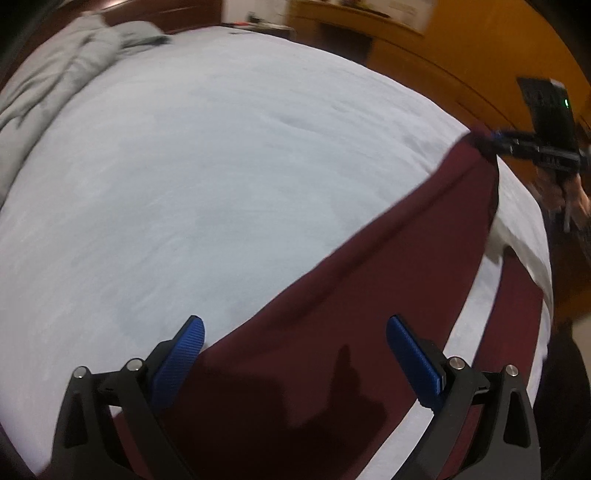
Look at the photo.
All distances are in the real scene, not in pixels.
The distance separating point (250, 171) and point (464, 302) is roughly 27.2 centimetres.
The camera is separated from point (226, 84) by 32.8 centimetres.
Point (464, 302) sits 18.9 centimetres from the camera.
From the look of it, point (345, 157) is 26.4 centimetres from the camera.
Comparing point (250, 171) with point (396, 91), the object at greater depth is point (396, 91).
